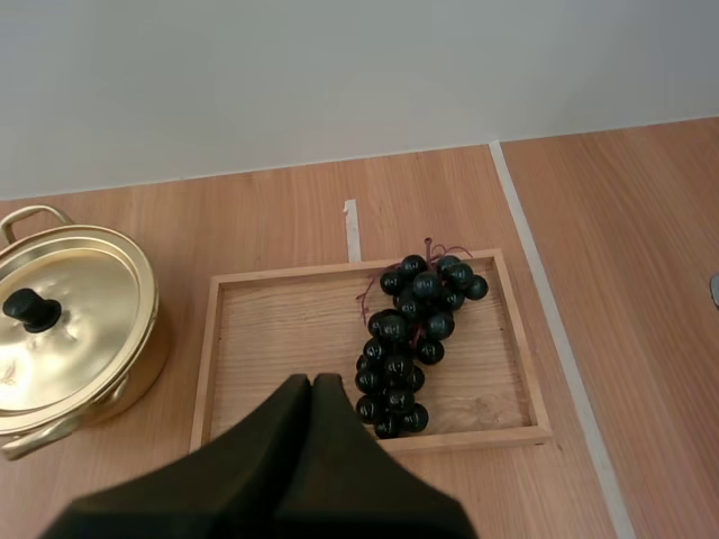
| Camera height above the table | 352 mm |
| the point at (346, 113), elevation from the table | 60 mm |
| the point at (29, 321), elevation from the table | 88 mm |
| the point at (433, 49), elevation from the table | 118 mm |
